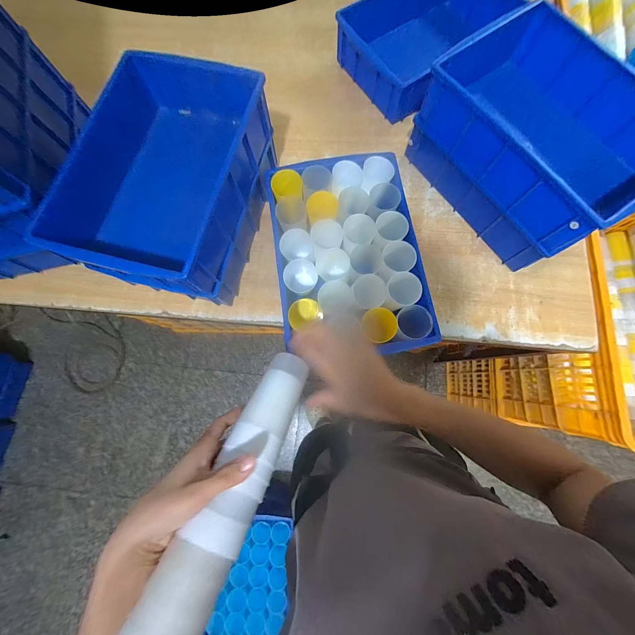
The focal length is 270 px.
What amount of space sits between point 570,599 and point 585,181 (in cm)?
76.5

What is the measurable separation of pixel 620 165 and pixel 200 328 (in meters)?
1.475

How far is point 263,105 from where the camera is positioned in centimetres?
52.8

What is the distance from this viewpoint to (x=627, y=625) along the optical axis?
0.138 m

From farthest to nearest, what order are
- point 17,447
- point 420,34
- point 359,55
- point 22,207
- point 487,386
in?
point 17,447, point 487,386, point 420,34, point 359,55, point 22,207

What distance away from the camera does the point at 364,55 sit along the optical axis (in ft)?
2.185

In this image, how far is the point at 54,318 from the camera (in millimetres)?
1545

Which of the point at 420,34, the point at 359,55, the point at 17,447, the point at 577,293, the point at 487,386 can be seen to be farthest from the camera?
the point at 17,447

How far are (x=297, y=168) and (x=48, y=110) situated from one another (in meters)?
0.543

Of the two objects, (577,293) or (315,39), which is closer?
(577,293)

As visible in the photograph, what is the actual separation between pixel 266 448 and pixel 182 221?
24.97 inches

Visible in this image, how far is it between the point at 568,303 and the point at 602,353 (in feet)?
0.430

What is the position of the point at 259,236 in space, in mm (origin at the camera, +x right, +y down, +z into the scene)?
(-138, -193, 646)

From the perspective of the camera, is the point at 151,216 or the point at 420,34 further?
the point at 420,34

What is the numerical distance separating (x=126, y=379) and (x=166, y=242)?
100.4 centimetres

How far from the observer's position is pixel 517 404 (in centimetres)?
84.8

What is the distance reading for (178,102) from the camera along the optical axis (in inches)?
23.86

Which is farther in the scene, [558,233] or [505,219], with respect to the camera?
[505,219]

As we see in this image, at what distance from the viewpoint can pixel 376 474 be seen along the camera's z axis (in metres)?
0.314

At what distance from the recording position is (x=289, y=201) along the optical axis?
58.3 centimetres

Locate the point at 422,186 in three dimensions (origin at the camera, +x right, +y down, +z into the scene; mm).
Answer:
(263, -328, 679)

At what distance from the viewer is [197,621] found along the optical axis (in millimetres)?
223

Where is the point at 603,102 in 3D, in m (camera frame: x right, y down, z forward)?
(0.572, -0.430, 0.541)
